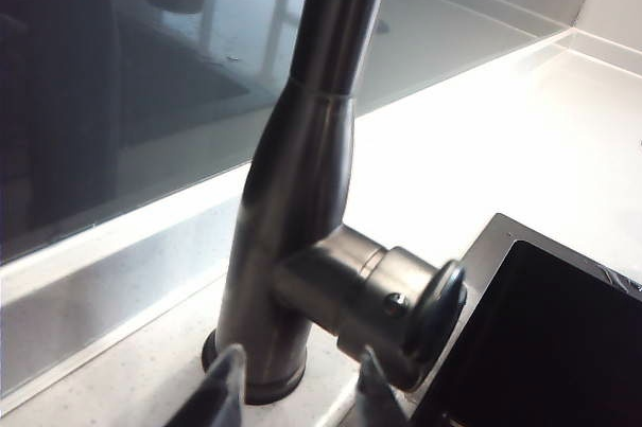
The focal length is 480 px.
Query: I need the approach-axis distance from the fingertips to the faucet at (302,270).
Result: approx. 0.071 meters
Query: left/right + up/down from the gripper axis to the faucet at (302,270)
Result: 0.008 meters to the left / 0.036 meters down
